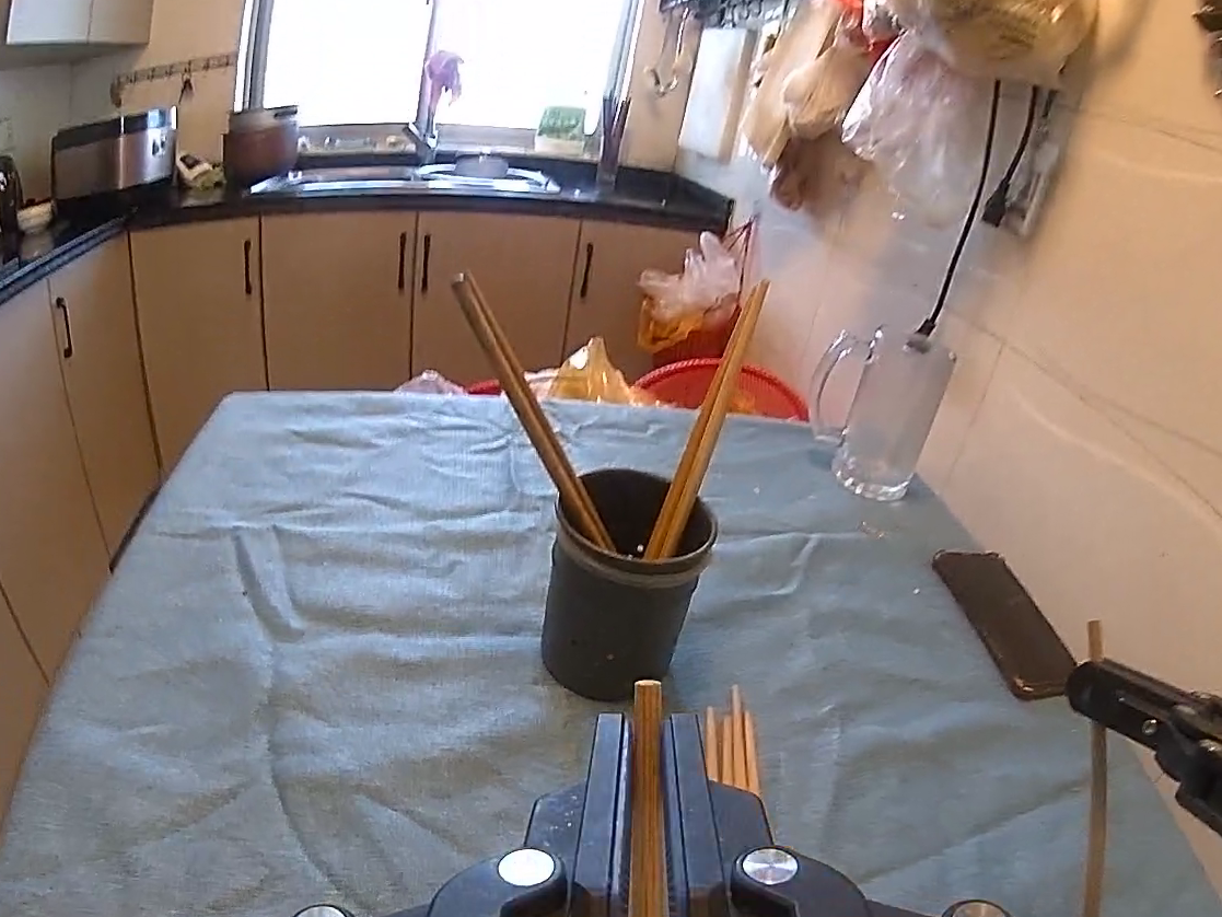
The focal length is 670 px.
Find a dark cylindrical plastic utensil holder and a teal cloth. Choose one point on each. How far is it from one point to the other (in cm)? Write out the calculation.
Dark cylindrical plastic utensil holder: pixel (613, 613), depth ≈ 32.4 cm
Teal cloth: pixel (303, 697), depth ≈ 31.7 cm
Difference across the image ≈ 17.2 cm
Depth difference = 32.4 - 31.7 = 0.7 cm
Straight-line distance = √(difference across the image² + depth difference²) = √(17.2² + 0.7²) = 17.2 cm
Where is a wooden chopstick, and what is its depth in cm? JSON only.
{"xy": [577, 495], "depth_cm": 33.0}
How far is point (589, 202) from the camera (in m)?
1.342
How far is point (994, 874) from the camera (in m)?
0.304
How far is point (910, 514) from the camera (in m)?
0.606
